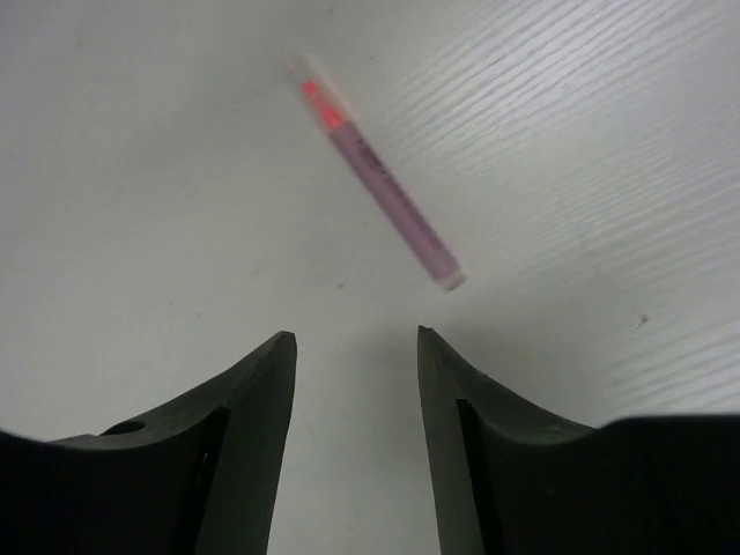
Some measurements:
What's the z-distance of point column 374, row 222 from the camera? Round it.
20 centimetres
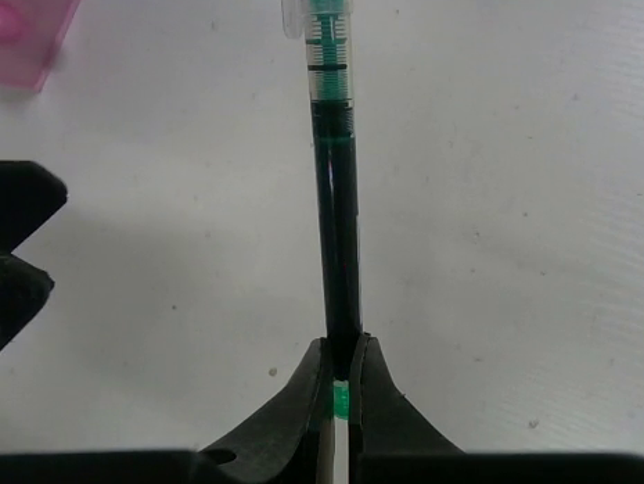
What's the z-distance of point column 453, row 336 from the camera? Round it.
23 centimetres
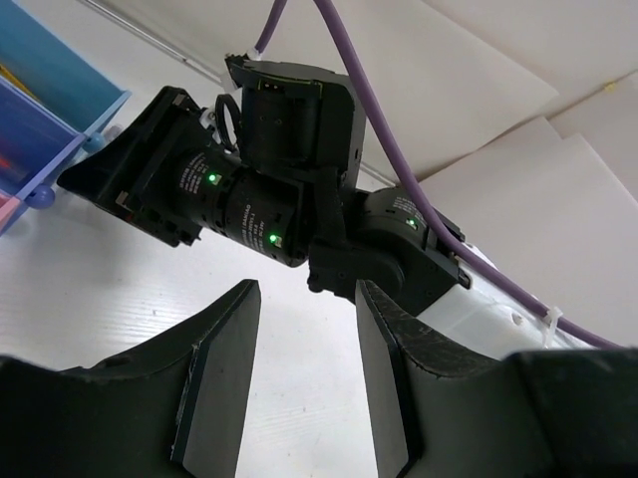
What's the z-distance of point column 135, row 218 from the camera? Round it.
27 centimetres
